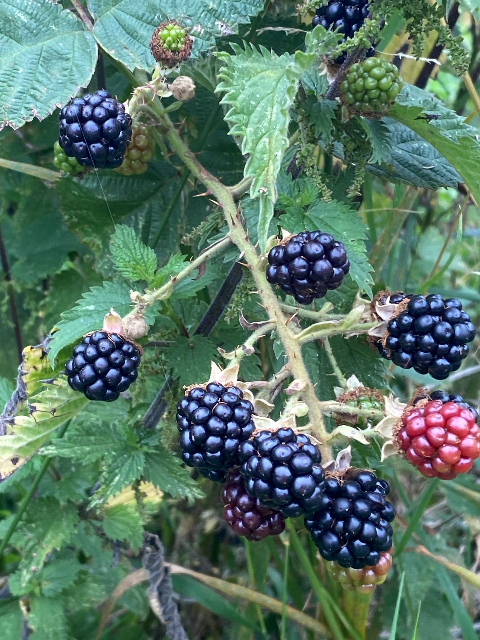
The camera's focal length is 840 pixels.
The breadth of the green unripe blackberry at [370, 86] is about 1.4 cm.
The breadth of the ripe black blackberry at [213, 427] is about 1.7 cm.
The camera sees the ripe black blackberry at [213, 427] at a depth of 18.1 cm.
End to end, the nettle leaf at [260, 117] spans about 4.6 cm.
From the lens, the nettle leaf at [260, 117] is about 19.1 cm away.
